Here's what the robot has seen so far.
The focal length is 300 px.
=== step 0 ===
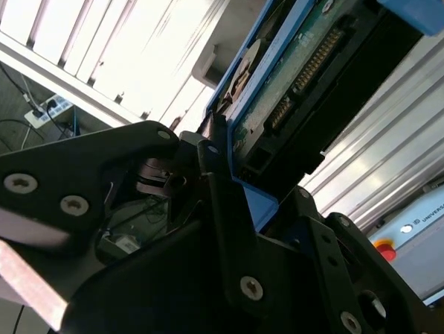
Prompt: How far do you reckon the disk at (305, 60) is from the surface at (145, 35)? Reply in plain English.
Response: About 0.295 m.

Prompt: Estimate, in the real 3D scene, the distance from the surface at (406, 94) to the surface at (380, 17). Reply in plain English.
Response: Approximately 0.348 m.

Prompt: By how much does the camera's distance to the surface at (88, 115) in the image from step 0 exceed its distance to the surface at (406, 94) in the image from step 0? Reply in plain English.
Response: Just about 0.922 m.

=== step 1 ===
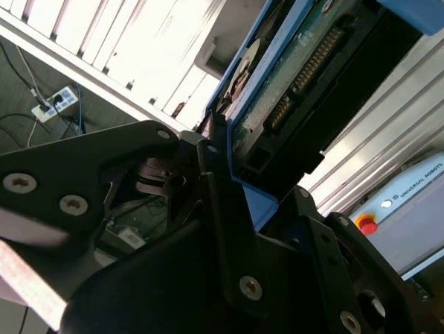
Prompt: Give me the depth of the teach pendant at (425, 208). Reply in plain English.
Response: I'd estimate 0.519 m.

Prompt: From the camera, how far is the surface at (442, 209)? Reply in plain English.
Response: 0.521 m or so.

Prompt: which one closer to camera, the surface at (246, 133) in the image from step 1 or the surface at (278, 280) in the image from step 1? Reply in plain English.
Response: It's the surface at (278, 280) in the image from step 1.

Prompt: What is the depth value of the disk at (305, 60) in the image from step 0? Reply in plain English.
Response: Depth: 0.110 m.

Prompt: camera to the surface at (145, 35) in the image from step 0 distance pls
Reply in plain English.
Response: Depth: 0.351 m.

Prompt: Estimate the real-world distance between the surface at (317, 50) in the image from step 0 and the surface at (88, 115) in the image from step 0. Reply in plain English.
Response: Roughly 1.365 m in a straight line.

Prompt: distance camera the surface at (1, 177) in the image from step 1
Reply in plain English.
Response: It's 0.065 m away.

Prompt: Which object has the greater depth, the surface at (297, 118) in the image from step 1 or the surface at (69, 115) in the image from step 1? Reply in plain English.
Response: I'd go with the surface at (69, 115) in the image from step 1.

